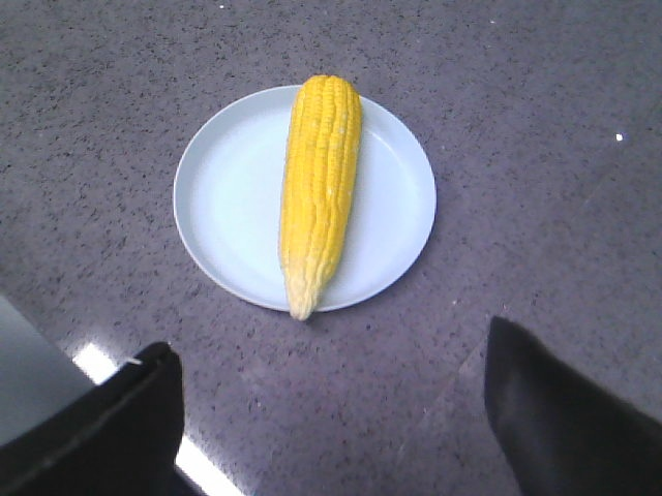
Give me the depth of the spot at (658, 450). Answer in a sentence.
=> Seen from the camera, the spot at (658, 450) lies at a depth of 69mm.
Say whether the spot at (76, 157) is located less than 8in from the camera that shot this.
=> no
